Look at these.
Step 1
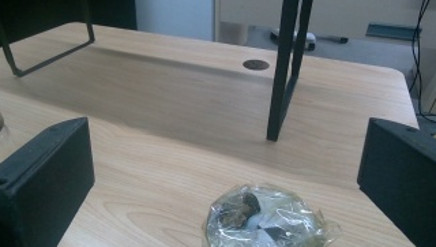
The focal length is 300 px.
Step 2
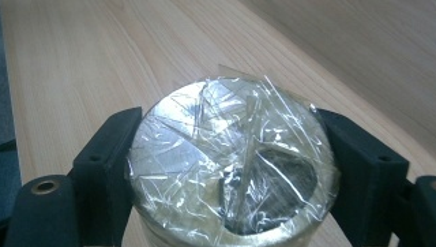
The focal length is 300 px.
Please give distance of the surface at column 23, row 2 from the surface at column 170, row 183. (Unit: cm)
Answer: ~58.5 cm
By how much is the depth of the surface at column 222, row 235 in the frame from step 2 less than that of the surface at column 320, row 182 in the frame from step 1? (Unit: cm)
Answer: 30.8 cm
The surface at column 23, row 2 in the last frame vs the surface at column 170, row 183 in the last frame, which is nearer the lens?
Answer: The surface at column 170, row 183 in the last frame
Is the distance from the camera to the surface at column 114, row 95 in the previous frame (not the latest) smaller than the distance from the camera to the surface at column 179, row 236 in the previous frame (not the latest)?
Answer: No
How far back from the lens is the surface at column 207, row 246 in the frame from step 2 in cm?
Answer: ~7.0 cm
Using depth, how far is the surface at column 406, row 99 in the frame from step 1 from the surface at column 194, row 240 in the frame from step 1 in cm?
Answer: ~47.1 cm
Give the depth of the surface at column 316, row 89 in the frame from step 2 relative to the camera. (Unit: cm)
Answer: ~34.9 cm
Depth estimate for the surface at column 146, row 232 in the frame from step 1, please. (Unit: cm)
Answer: ~31.2 cm
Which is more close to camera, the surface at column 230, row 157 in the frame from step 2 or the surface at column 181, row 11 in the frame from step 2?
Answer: The surface at column 230, row 157 in the frame from step 2
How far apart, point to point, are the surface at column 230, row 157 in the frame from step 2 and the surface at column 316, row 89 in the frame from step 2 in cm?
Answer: ~29.2 cm
